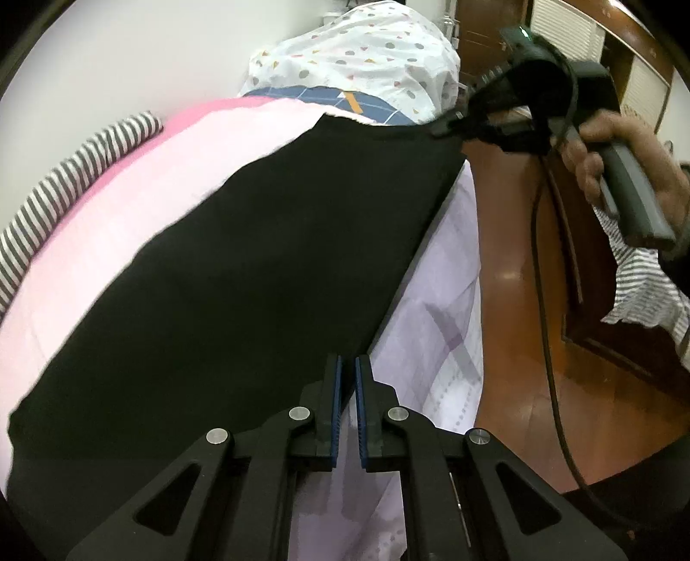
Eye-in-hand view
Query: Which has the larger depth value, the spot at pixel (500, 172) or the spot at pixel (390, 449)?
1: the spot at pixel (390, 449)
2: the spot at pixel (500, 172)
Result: 2
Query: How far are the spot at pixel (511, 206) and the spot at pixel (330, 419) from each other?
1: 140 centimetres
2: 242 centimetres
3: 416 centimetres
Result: 1
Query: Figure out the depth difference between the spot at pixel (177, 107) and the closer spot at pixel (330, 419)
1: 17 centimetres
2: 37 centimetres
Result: 2
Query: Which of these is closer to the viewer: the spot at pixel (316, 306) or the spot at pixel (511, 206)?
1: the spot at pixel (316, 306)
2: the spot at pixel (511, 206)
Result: 1
